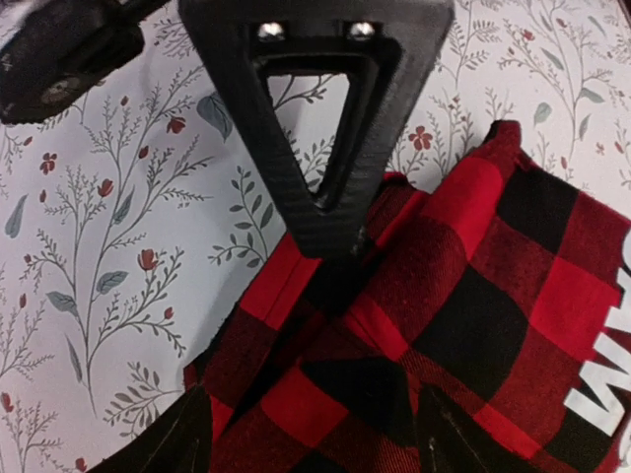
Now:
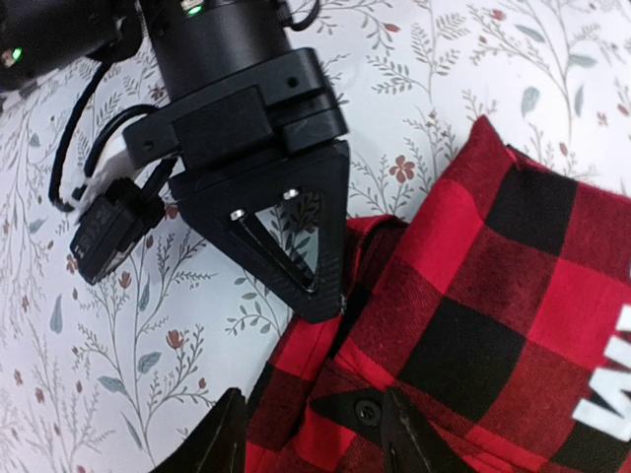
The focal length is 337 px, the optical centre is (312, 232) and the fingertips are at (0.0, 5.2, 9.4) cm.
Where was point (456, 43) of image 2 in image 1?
[487, 47]
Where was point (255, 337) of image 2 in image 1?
[241, 270]
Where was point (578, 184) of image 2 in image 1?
[578, 192]
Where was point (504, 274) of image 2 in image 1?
[513, 258]
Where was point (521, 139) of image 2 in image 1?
[529, 143]
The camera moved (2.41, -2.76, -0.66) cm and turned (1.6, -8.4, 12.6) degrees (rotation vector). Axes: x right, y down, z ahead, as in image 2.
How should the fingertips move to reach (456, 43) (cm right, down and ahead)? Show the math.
Match in image 1: (487, 47)
Lens distortion: too large to triangulate
Estimated depth ≈ 17.7 cm
Right of the camera ≈ 9.1 cm
Down from the camera ≈ -11.9 cm
From the fingertips = (right, down, depth) − fingertips = (9.1, -11.9, 17.7) − (0.0, 5.2, 9.4) = (9.1, -17.1, 8.3) cm
Between the fingers? no
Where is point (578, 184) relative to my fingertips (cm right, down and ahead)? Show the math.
Match in image 1: (578, 192)
Lens distortion: too large to triangulate
Estimated depth ≈ 11.9 cm
Right of the camera ≈ 12.1 cm
Down from the camera ≈ -2.1 cm
From the fingertips = (right, down, depth) − fingertips = (12.1, -2.1, 11.9) − (0.0, 5.2, 9.4) = (12.1, -7.3, 2.5) cm
Between the fingers? no
